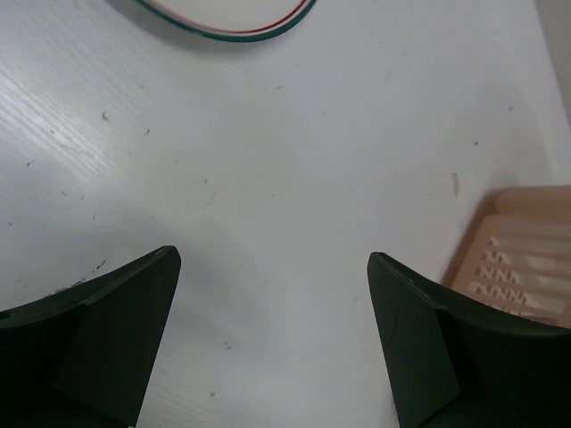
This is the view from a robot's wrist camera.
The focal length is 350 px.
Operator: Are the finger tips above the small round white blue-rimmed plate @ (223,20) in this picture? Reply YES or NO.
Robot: NO.
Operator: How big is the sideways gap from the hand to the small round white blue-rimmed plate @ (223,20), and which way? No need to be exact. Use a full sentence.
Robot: The lateral move that lines the hand up with the small round white blue-rimmed plate @ (223,20) is 4 cm left.
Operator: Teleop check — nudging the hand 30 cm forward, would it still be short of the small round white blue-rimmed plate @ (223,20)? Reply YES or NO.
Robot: NO
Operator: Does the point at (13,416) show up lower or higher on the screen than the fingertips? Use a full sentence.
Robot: The point at (13,416) is lower in the camera image.
